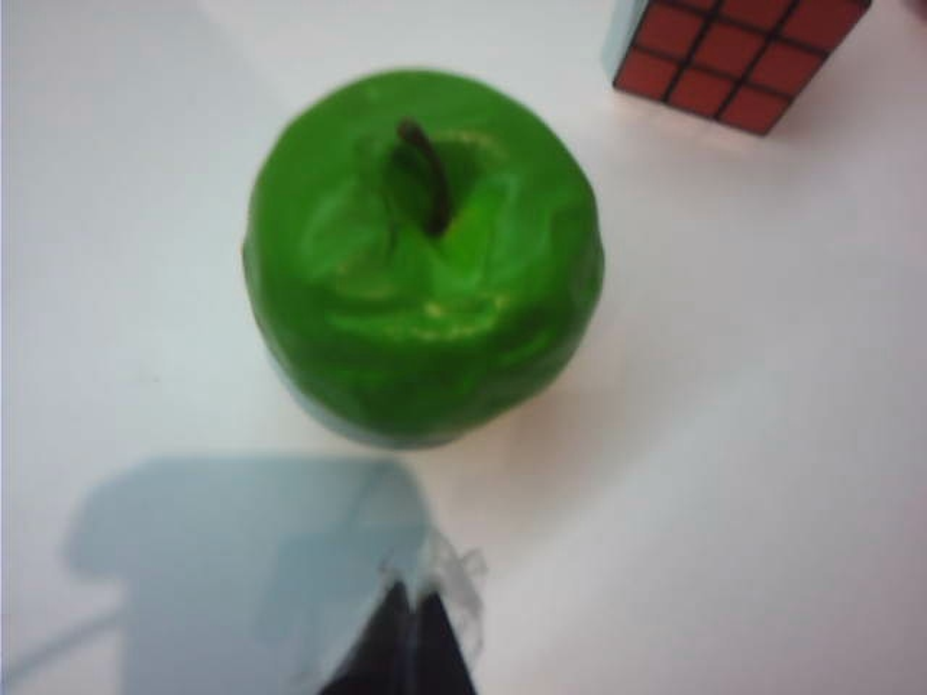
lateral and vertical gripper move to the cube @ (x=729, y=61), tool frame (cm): 9 right, 6 up
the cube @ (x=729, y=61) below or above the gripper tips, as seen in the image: above
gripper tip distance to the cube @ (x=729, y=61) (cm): 19
